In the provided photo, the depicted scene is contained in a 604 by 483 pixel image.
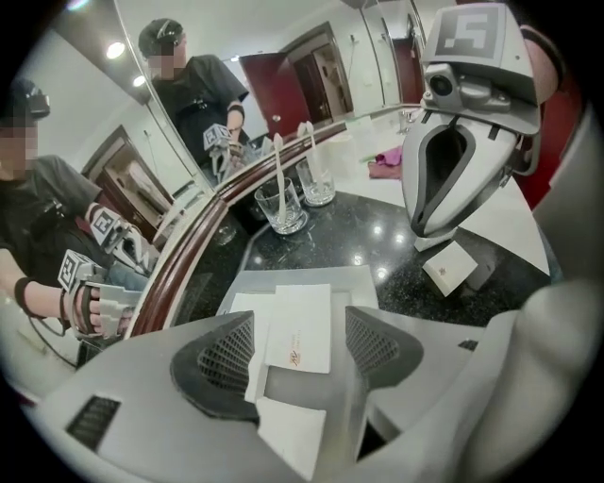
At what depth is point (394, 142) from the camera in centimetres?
48.1

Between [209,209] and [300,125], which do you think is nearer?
[209,209]

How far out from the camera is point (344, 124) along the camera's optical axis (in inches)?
14.17

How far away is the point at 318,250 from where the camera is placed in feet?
0.796

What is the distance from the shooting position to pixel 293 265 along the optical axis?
238 millimetres

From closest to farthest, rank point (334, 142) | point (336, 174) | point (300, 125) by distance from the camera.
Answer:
point (300, 125), point (334, 142), point (336, 174)

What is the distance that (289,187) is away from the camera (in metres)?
0.253

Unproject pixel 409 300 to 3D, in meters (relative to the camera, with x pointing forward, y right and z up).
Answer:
(0.143, 0.139, -0.077)

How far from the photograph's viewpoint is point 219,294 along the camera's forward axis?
209 mm

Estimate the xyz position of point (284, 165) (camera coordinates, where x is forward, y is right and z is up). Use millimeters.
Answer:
(285, -28, 158)

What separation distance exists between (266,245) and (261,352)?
0.675ft

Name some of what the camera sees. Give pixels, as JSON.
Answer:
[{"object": "white packet", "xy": [292, 435]}]

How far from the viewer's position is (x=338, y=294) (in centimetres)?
14.5

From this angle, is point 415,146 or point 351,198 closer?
point 415,146

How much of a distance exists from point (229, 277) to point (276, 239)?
0.395 ft

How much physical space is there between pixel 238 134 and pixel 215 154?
0.186 feet

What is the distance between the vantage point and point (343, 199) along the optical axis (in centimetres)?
31.8

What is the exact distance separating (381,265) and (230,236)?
0.264 meters
